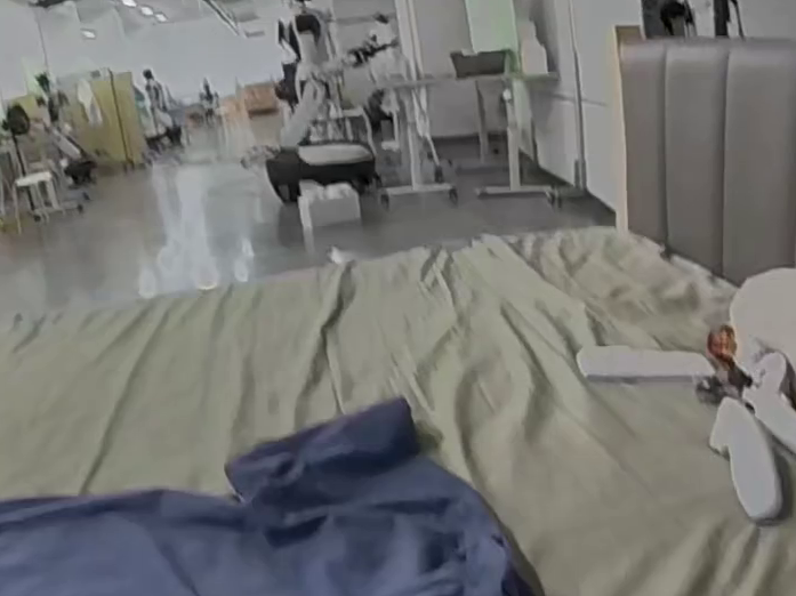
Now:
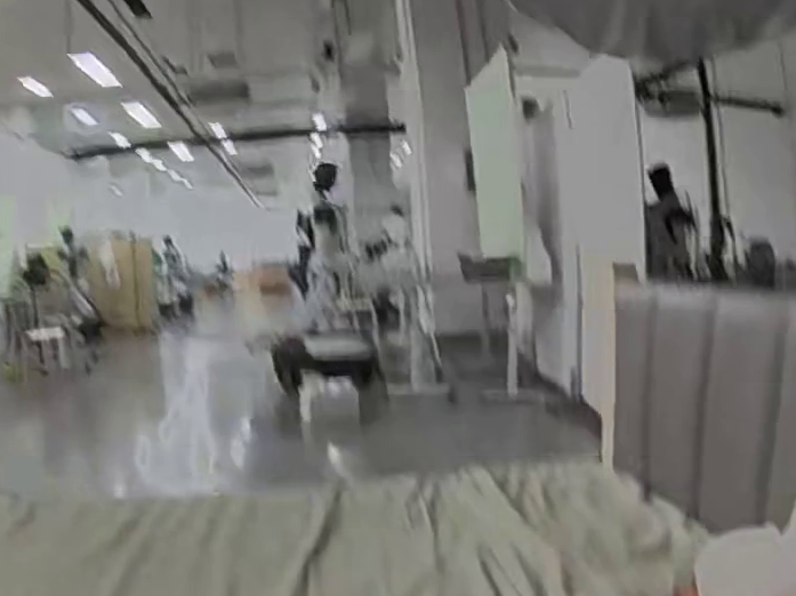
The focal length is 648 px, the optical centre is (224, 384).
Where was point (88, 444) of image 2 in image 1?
[90, 282]
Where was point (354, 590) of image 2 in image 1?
[376, 353]
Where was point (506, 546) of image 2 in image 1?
[529, 302]
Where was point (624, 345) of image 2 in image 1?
[632, 105]
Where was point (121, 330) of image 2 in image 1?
[110, 167]
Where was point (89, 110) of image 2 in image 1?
out of view
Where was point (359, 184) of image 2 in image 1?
out of view
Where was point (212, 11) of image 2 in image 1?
out of view
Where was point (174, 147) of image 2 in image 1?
out of view
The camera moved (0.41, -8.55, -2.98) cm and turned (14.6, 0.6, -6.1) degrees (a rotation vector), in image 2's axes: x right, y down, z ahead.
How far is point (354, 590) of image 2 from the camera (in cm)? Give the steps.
Same point in image 1: (376, 353)
Lens distortion: too large to triangulate
Estimated depth ≈ 79.3 cm
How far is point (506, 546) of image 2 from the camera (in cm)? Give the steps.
Same point in image 1: (529, 302)
Lens distortion: too large to triangulate
Estimated depth ≈ 85.3 cm
